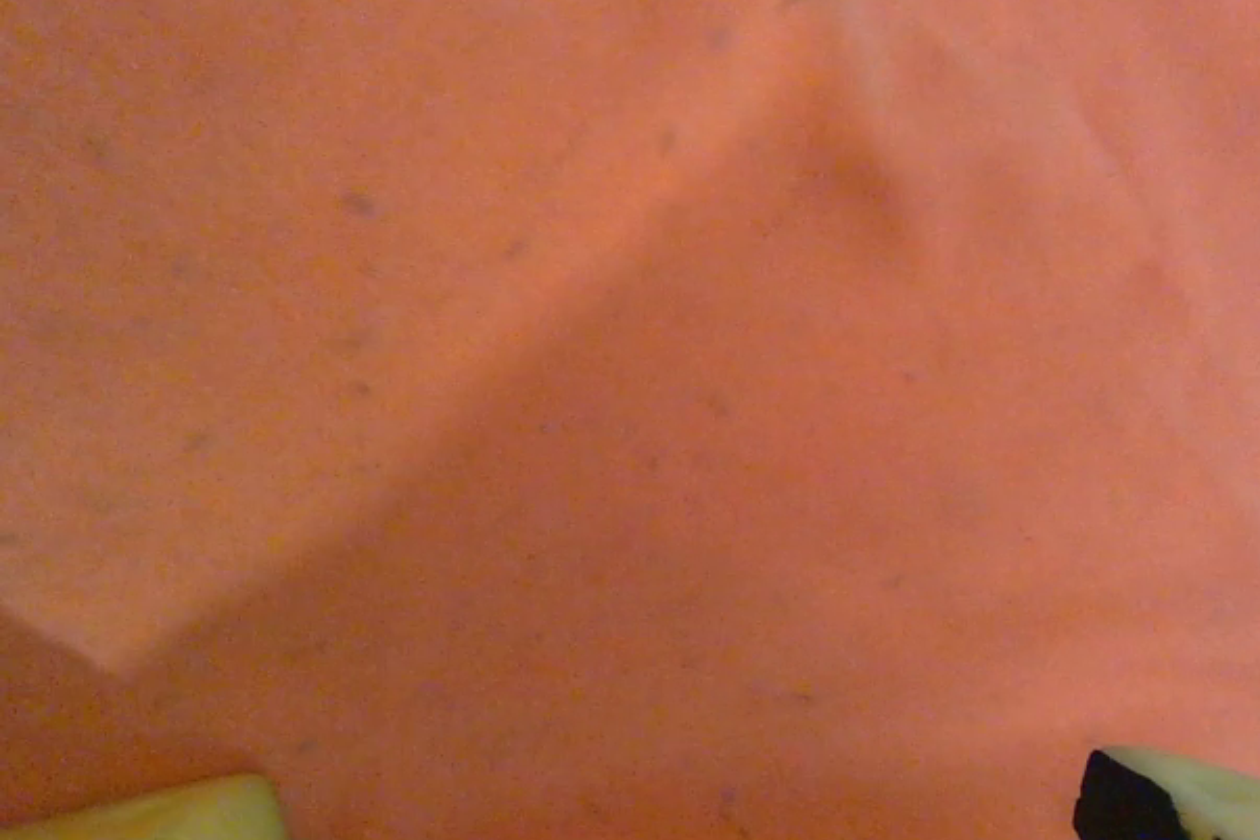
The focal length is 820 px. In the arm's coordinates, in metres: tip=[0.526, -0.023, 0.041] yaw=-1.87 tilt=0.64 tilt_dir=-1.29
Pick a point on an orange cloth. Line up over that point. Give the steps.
Orange cloth: pixel (657, 444)
Spot straight below the gripper: (583, 726)
Gap right in the picture ≈ 0.012 m
Gap up in the picture ≈ 0.038 m
Picture right, in the arm's axes = (cos(yaw), sin(yaw)) = (cos(-1.87), sin(-1.87)) = (-0.295, -0.956)
Picture up, in the arm's axes = (-sin(yaw), cos(yaw)) = (0.956, -0.295)
Move = gap right * picture right + gap up * picture up = 0.012 * (-0.295, -0.956) + 0.038 * (0.956, -0.295) = (0.033, -0.023) m
New position = tip + move = (0.526, -0.023) + (0.033, -0.023) = (0.559, -0.046) m
Distance to move = sqrt(0.033^2 + (-0.023)^2) = 0.040 m
Already lined up (within 0.02 m)? 0.040 >= 0.02, so no
